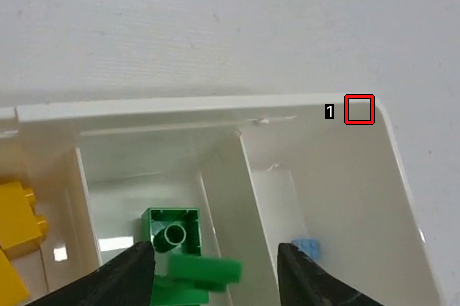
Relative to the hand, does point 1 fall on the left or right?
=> right
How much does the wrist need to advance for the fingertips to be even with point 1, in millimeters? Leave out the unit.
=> 116
